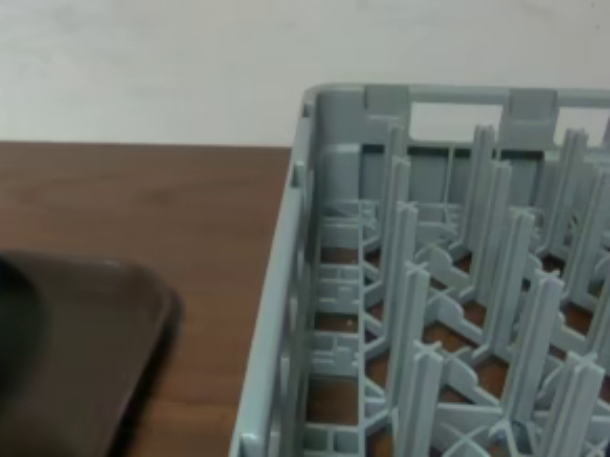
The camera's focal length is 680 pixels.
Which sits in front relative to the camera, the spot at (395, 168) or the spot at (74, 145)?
The spot at (395, 168).

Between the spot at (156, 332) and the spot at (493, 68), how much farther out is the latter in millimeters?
Around 199 millimeters.

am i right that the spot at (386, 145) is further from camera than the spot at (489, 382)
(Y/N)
Y.

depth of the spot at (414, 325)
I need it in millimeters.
Around 291 millimeters.

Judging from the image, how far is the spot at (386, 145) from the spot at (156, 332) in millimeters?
Around 201 millimeters.

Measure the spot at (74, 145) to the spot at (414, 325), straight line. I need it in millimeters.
Around 432 millimeters.

